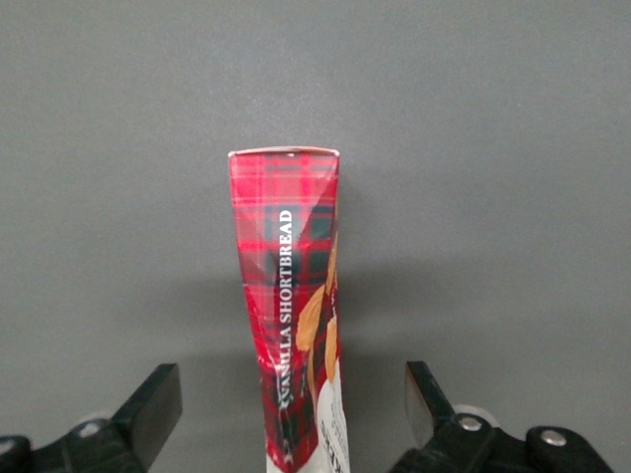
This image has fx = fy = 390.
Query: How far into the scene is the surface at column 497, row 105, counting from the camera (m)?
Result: about 0.246 metres
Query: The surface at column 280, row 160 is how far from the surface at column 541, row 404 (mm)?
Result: about 260 millimetres
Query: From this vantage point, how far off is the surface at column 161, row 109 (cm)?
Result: about 23.9 centimetres
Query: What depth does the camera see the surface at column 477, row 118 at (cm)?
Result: about 24.6 centimetres
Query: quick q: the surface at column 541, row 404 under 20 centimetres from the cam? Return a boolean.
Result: false
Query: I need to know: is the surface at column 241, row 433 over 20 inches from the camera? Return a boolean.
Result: false
